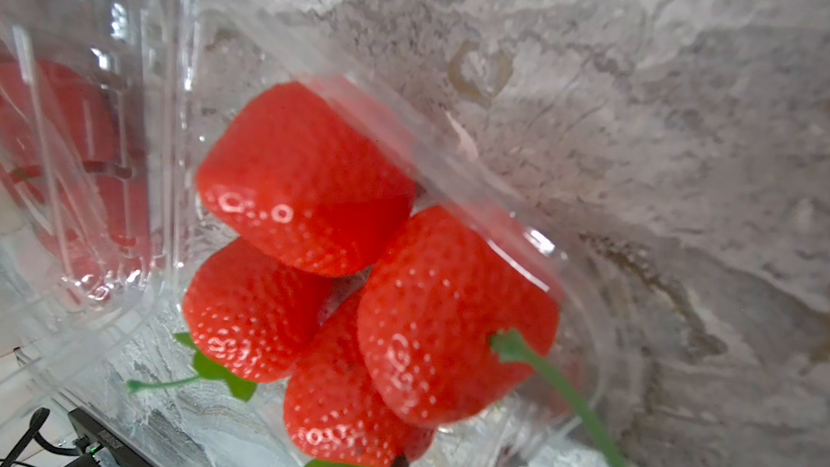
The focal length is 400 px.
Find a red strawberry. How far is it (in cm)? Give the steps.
Position in the image: (446, 293)
Endpoints: (383, 396), (503, 258)
Size in the image = √((503 − 383)² + (396 − 258)²) = 183 px
Real size ≈ 3.5 cm
Distance = focal length × real size / size in the image = 400 × 3.5 / 183 = 7.7 cm
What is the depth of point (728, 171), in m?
0.068
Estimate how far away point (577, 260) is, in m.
0.087
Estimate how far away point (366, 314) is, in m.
0.083
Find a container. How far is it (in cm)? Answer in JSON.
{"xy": [87, 233], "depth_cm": 14.6}
